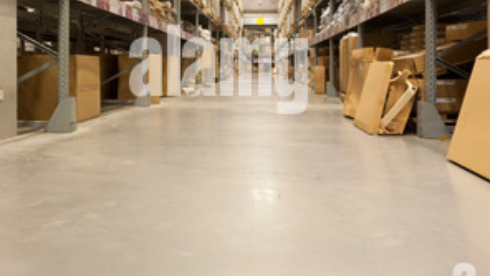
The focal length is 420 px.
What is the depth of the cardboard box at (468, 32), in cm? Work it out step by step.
Edges: (444, 34), (486, 27)
Physical size ≈ 36.5 cm
Apparent size = √((486 − 444)² + (34 − 27)²) = 43 px
Depth = focal length × physical size ÷ apparent size = 420 × 36.5 ÷ 43 = 356.5 cm
